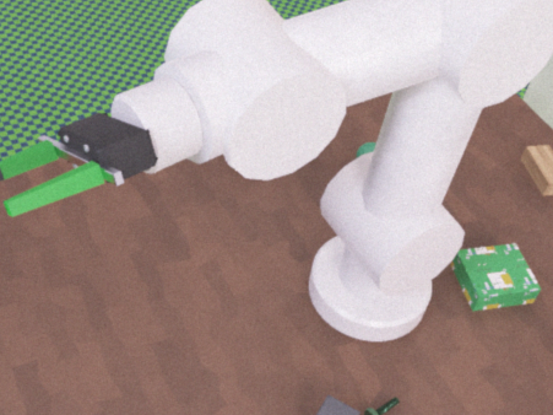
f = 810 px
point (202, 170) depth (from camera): 1.05 meters
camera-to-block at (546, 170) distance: 1.10 meters
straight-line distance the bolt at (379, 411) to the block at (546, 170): 0.46 meters
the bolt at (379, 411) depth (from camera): 0.83 meters
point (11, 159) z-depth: 0.59 meters
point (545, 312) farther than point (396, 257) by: 0.17 meters
